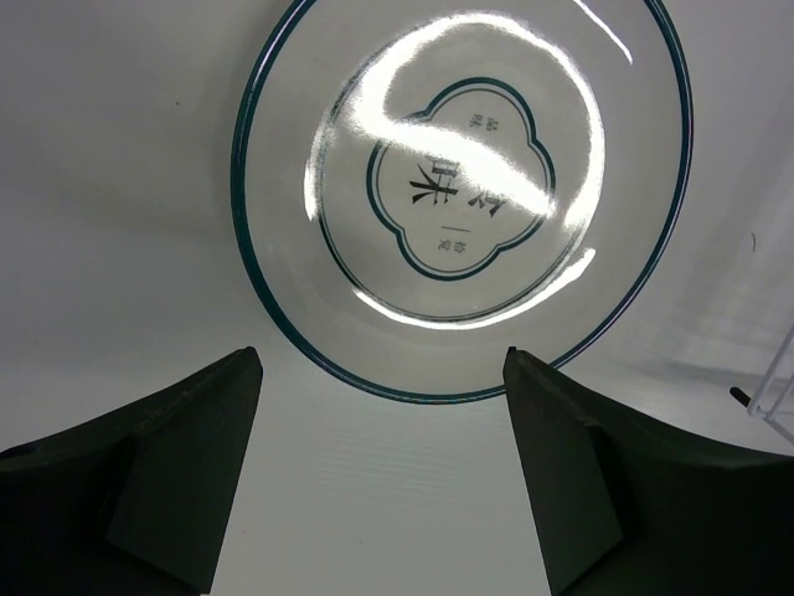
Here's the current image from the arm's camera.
Looking at the plate at pixel (459, 174) and the dish rack at pixel (764, 397), the one closer to the robot's fingers is the plate.
